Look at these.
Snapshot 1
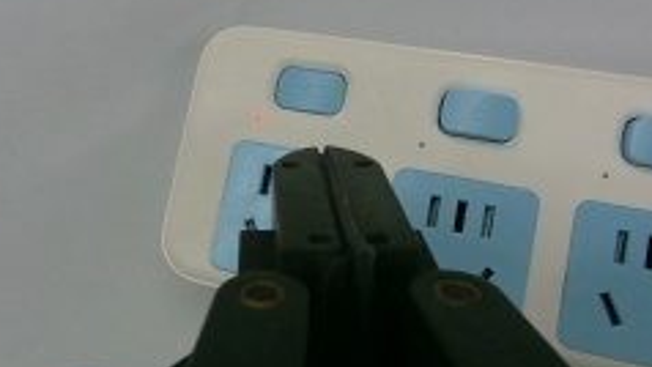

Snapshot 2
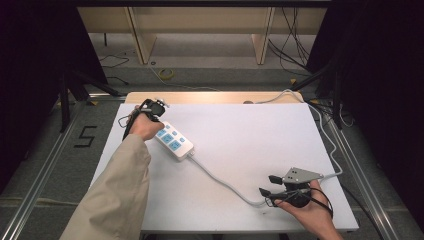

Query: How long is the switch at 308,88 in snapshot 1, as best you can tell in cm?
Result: ~1.9 centimeters
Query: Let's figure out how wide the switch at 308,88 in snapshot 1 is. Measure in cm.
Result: ~1.2 centimeters
